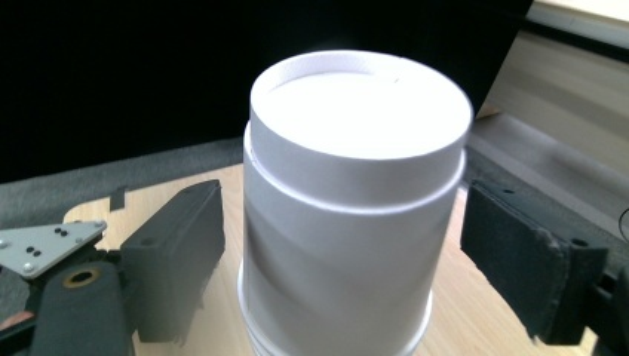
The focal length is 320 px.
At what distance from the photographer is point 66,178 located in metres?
1.503

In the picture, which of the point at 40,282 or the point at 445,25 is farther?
the point at 445,25

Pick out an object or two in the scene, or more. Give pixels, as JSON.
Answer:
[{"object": "top cup", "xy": [356, 184]}]

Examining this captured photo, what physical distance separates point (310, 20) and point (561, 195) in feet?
4.742

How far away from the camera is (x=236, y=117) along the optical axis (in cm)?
128.0

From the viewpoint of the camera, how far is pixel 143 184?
1485 mm

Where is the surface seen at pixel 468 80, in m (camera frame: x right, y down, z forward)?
(0.647, -0.410, 1.339)

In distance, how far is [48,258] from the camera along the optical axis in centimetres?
23.9

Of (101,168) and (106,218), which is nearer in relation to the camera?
(106,218)

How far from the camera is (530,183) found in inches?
63.98

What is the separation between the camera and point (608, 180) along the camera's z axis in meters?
1.637

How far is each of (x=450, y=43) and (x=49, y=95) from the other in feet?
4.532

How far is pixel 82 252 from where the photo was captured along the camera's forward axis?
263mm

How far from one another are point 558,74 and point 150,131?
5.442 feet

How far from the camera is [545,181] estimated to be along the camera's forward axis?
1.632 m

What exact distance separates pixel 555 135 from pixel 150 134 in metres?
1.701

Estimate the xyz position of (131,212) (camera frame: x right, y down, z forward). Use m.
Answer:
(-0.277, 0.052, 0.487)

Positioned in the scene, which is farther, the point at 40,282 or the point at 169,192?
the point at 169,192
